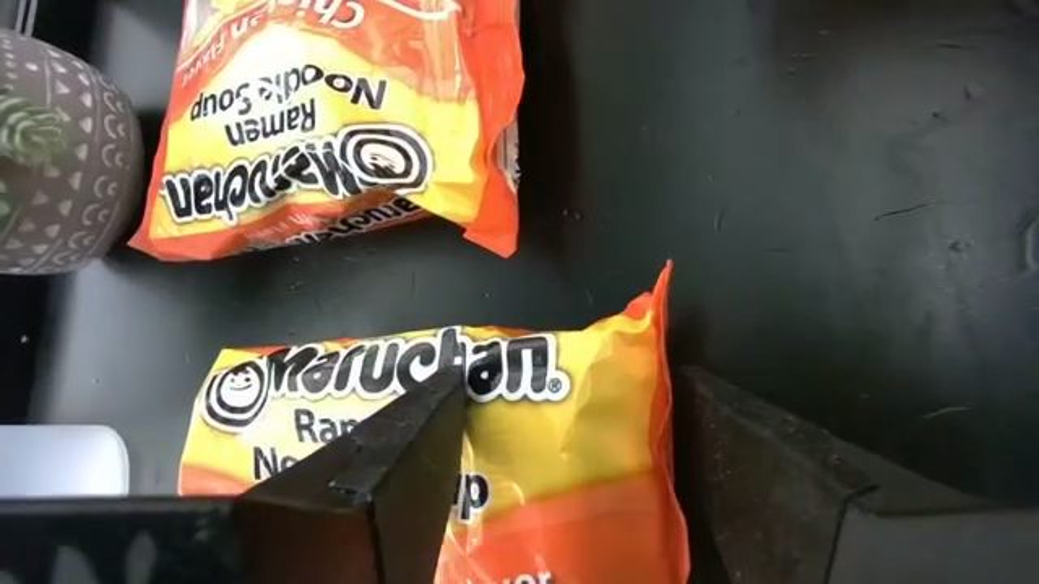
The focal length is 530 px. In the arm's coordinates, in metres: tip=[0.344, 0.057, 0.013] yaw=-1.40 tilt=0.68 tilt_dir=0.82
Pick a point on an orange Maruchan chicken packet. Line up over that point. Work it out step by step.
Orange Maruchan chicken packet: pixel (341, 128)
Spot straight below the gripper: (572, 388)
Error right in the image ≈ -0.054 m
Error up in the image ≈ 0.064 m
Image right, in the arm's axes = (cos(yaw), sin(yaw)) = (cos(-1.40), sin(-1.40)) = (0.170, -0.985)
Image up, in the arm's axes = (-sin(yaw), cos(yaw)) = (0.985, 0.170)
Move = error right · image right + error up · image up = -0.054 · (0.170, -0.985) + 0.064 · (0.985, 0.170) = (0.054, 0.064) m
Target = tip + move = (0.344, 0.057) + (0.054, 0.064) = (0.398, 0.121) m
Distance to move = √(0.054² + 0.064²) = 0.084 m
Lined up before the move (within 0.02 m)? 0.084 ≥ 0.02, so no
